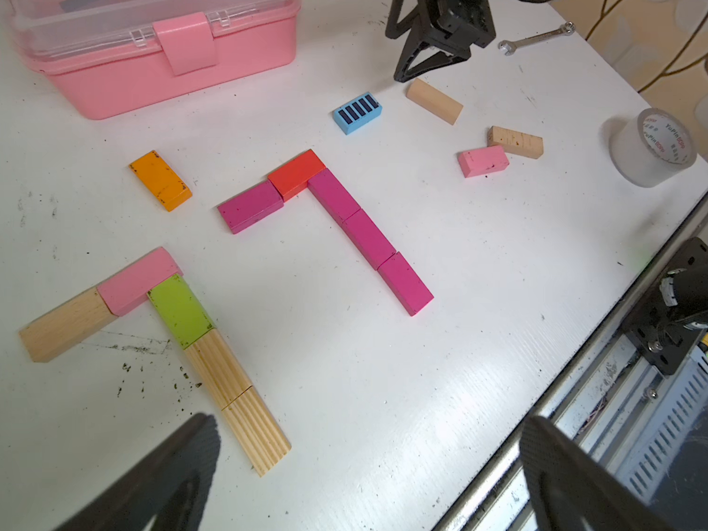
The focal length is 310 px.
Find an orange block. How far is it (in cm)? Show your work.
Position in the image: (164, 184)
Edges: (140, 157), (181, 203)
Size in pixels = √((181 - 140)² + (203 - 157)²) = 62 px
True size ≈ 6.1 cm
Depth = focal length × true size / size in pixels = 310 × 6.1 / 62 = 30.5 cm
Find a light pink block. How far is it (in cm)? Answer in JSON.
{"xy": [124, 289], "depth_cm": 27.6}
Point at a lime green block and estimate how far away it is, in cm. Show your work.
Position in the image: (186, 319)
Edges: (162, 282), (199, 338)
Size in pixels = √((199 - 162)² + (338 - 282)²) = 67 px
True size ≈ 5.9 cm
Depth = focal length × true size / size in pixels = 310 × 5.9 / 67 = 27.3 cm
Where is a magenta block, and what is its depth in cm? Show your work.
Position in the image: (246, 209)
Edges: (225, 220), (277, 191)
Size in pixels = √((277 - 225)² + (220 - 191)²) = 60 px
True size ≈ 5.8 cm
Depth = focal length × true size / size in pixels = 310 × 5.8 / 60 = 30.0 cm
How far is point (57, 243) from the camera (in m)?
0.290
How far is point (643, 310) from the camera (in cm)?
37.2
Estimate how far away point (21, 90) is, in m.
0.332
